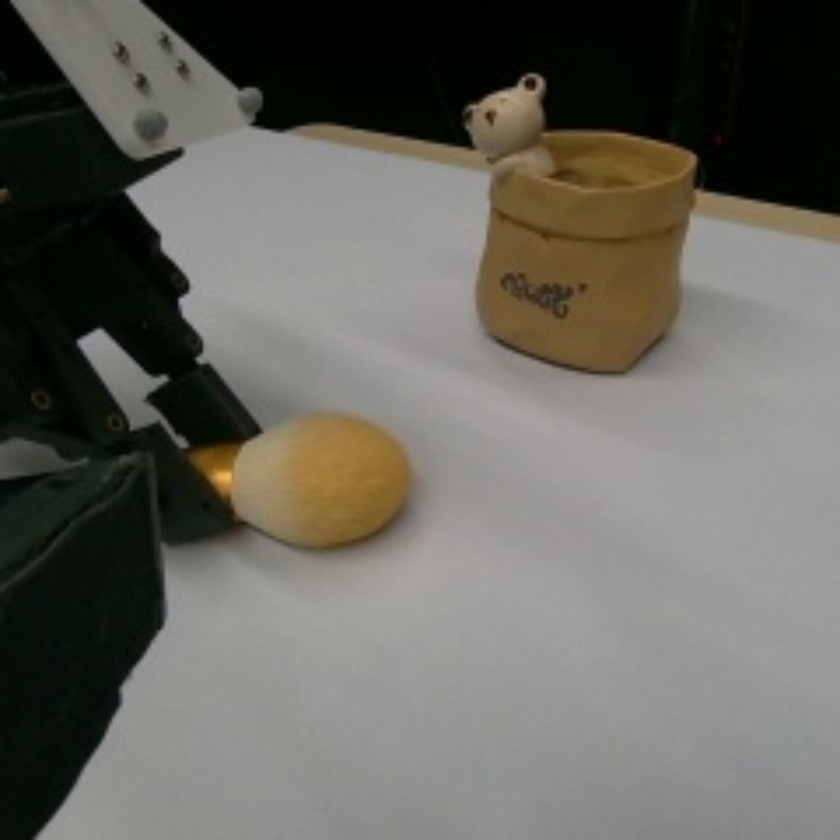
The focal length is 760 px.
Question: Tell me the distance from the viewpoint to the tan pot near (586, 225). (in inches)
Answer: That's 10.7 in.

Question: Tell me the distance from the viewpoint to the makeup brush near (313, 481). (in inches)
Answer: That's 8.8 in.

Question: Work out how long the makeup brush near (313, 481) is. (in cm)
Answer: 5.4 cm or so.

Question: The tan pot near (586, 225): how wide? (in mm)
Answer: My estimate is 74 mm.

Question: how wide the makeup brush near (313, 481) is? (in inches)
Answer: Close to 1.5 in.

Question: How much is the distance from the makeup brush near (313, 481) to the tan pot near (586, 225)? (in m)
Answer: Straight line: 0.134 m.

